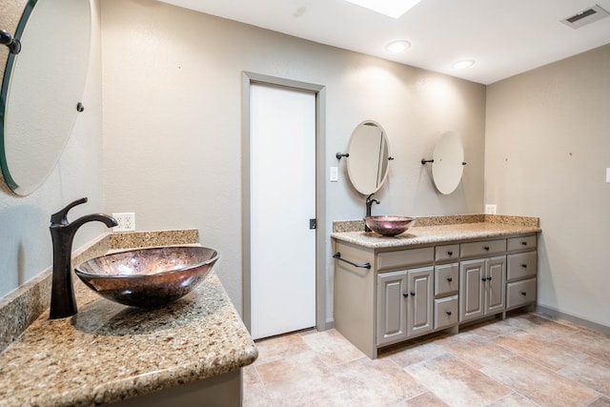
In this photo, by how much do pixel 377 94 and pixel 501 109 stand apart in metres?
1.57

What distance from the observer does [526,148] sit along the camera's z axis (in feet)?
9.35

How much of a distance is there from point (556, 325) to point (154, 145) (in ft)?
11.7

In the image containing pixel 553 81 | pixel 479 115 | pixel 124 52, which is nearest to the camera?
pixel 124 52

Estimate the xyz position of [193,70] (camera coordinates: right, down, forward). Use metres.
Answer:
(-0.76, -0.92, 1.93)

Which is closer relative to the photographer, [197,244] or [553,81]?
[197,244]

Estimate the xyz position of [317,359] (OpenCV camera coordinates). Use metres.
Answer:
(0.09, 1.09, 1.95)

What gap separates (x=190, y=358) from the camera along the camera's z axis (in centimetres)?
61

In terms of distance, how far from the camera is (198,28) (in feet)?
6.35

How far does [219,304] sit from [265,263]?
1309mm

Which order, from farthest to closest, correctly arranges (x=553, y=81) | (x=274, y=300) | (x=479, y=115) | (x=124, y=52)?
1. (x=479, y=115)
2. (x=553, y=81)
3. (x=274, y=300)
4. (x=124, y=52)

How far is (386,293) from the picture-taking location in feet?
6.43

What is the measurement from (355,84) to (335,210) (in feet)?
3.68

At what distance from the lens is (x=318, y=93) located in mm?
2324

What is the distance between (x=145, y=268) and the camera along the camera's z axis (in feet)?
3.66

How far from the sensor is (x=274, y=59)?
2.17 meters

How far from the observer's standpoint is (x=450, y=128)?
2996mm

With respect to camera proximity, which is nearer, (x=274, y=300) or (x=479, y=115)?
(x=274, y=300)

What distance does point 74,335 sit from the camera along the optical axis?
28.2 inches

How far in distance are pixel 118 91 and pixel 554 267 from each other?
385 cm

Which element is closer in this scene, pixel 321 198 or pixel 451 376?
pixel 451 376

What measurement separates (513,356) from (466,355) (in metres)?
0.32

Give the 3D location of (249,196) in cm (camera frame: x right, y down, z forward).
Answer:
(-41, -5, 208)
